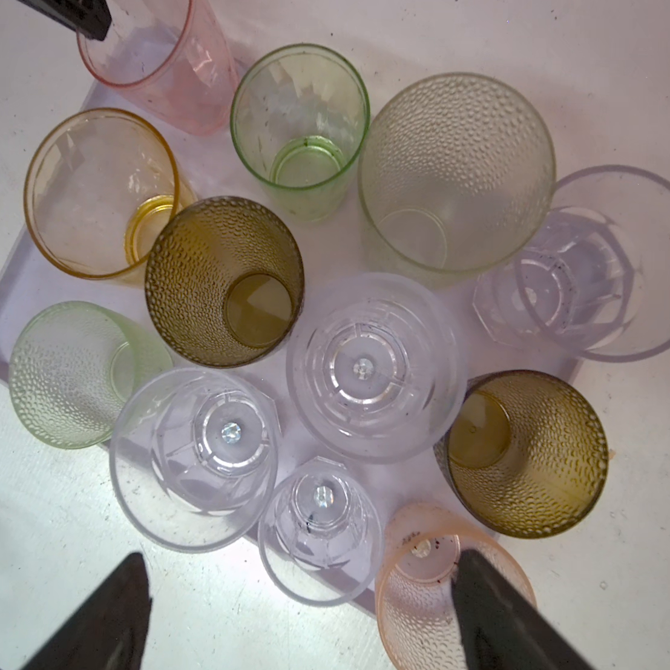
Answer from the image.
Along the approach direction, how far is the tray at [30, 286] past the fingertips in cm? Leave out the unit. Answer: 23.2
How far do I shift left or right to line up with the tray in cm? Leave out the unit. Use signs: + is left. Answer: 20.8
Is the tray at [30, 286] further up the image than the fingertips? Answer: yes
